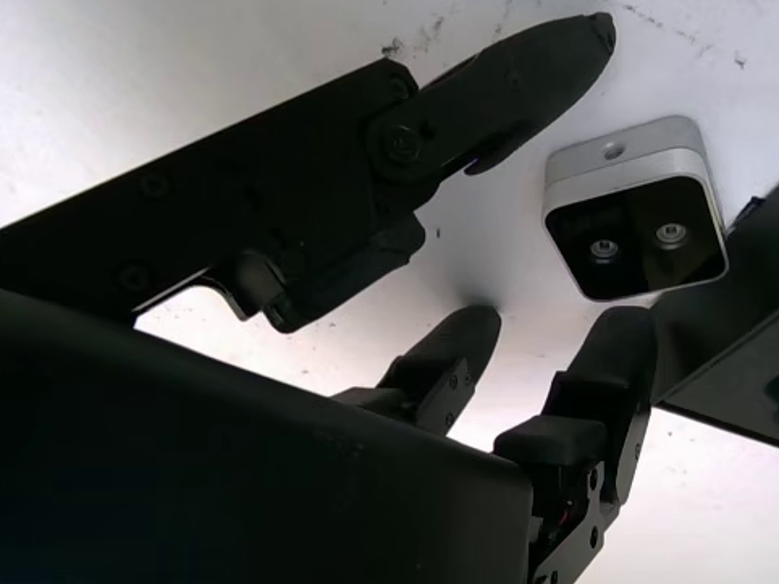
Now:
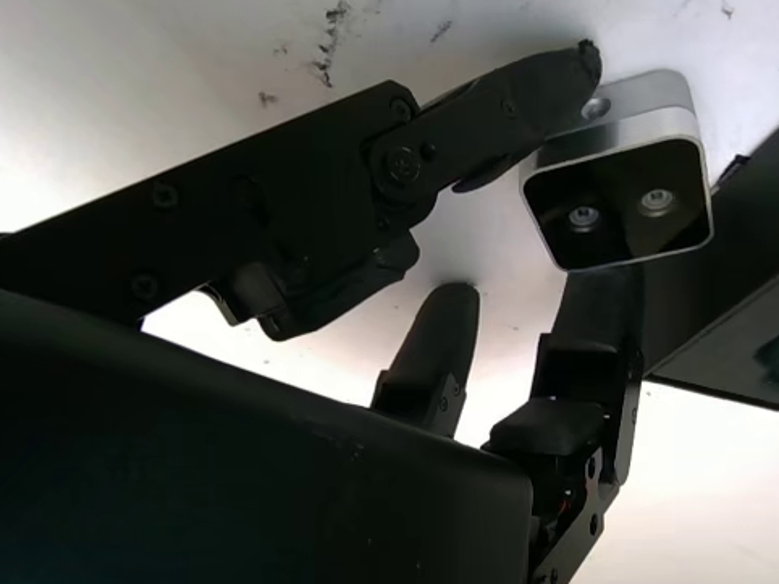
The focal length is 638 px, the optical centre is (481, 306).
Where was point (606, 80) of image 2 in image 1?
[624, 125]
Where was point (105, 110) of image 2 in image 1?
[184, 126]
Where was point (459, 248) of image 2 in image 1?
[485, 272]
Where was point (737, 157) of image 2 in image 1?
[753, 199]
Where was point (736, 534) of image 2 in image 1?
out of view
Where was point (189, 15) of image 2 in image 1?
[264, 46]
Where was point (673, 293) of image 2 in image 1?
[687, 325]
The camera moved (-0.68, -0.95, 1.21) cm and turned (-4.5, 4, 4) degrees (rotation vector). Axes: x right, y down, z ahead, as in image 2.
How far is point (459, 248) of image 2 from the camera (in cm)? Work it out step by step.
Same point in image 1: (485, 272)
Lens distortion: small
Without the rotation = (485, 272) rotated by (4.5, -4, -4) degrees = (436, 223)
Parallax in y = 223 − 248 = -25 px
Pixels from centre = 223 − 306 = -83 px
Depth = (focal length × move down − pixels from centre × move ahead) / parallax = (638 × (-0.95) − (-83) × 1.21) / (-25) = (-606.1 − (-100.43)) / (-25) = -505.67 / (-25) = 20.2 cm
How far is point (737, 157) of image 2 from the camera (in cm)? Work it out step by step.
Same point in image 1: (753, 199)
Lens distortion: small
Without the rotation = (753, 199) rotated by (4.5, -4, -4) degrees = (696, 133)
Parallax in x = 696 − 737 = -41 px
Pixels from centre = 696 − 481 = 215 px
Depth = (focal length × move right − pixels from centre × move ahead) / parallax = (638 × (-0.68) − 215 × 1.21) / (-41) = (-433.84 − 260.15) / (-41) = -693.99 / (-41) = 16.9 cm
